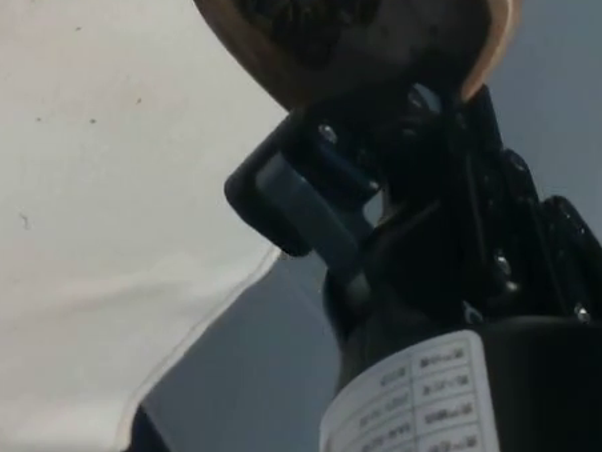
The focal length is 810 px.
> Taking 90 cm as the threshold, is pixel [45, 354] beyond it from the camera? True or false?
false
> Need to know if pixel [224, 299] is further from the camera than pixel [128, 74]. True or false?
true
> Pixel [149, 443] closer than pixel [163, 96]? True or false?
false
